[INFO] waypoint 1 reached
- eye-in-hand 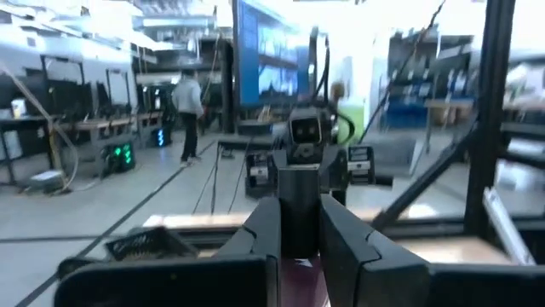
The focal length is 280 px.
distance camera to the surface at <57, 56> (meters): 4.18
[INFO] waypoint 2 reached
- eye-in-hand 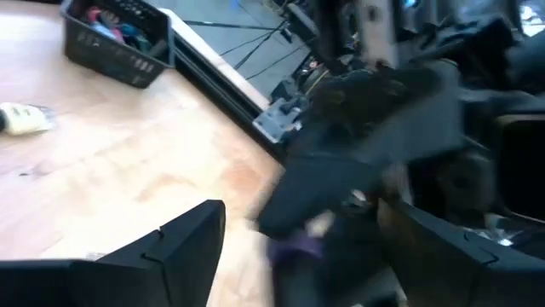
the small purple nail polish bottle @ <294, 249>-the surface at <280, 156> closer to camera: small purple nail polish bottle @ <294, 249>
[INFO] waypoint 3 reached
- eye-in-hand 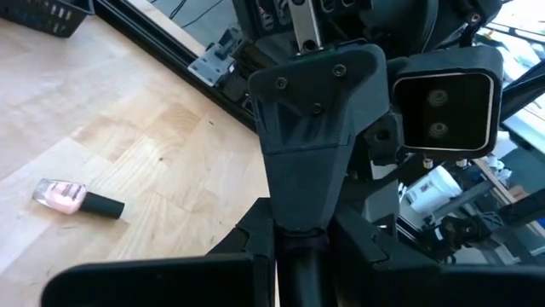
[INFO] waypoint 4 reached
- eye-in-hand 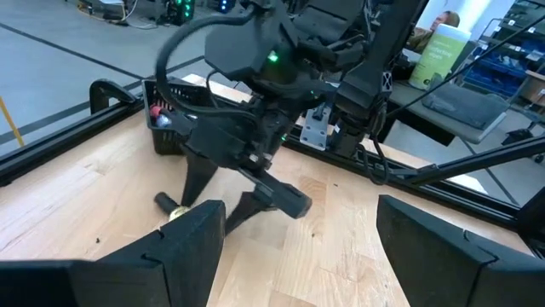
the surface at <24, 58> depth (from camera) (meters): 2.17
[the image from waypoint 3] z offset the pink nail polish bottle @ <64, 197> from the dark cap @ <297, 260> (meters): 0.13
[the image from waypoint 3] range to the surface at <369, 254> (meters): 0.06
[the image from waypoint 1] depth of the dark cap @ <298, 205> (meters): 0.10
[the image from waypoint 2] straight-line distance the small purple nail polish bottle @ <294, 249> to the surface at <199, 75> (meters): 0.41
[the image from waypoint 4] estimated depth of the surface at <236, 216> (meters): 0.29
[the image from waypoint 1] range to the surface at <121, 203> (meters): 3.13
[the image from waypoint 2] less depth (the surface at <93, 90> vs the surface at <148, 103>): surface at <93, 90>
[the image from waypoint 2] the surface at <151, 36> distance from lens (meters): 0.41
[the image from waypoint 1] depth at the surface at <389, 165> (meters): 0.91
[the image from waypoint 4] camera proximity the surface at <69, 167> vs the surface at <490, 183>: surface at <69, 167>
